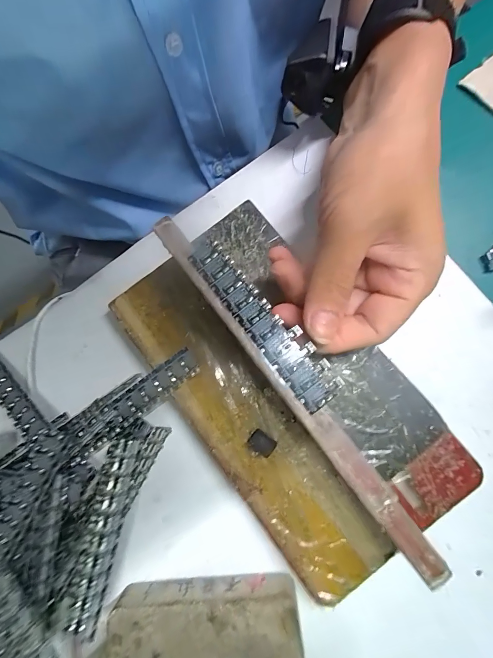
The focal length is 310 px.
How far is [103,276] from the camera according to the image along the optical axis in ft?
0.774

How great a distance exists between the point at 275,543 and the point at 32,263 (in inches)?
52.43

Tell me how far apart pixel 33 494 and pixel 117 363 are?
0.304 feet

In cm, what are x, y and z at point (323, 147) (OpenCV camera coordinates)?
(5.9, -14.1, 24.5)

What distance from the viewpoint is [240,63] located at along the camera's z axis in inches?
8.48

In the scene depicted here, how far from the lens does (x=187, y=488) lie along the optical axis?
206mm

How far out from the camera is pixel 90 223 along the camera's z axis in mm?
300

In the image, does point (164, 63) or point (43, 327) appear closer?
point (164, 63)

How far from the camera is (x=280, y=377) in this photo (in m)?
0.161

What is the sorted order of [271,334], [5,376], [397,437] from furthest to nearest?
[5,376]
[397,437]
[271,334]

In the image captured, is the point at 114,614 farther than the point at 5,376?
No

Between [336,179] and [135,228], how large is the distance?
212 mm

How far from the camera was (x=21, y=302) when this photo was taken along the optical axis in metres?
1.111

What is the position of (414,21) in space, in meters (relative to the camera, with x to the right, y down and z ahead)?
(0.090, -0.164, 0.171)

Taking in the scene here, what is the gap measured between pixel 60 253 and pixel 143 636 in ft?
1.260

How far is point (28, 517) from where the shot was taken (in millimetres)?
175

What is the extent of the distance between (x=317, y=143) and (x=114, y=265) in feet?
0.605

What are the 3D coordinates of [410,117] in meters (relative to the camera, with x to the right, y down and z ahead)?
(0.077, -0.100, 0.151)

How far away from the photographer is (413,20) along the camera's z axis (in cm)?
17.2

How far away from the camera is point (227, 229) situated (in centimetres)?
22.3

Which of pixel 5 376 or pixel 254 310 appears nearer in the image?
pixel 254 310

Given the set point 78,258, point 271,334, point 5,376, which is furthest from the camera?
point 78,258

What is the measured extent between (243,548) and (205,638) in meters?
0.047
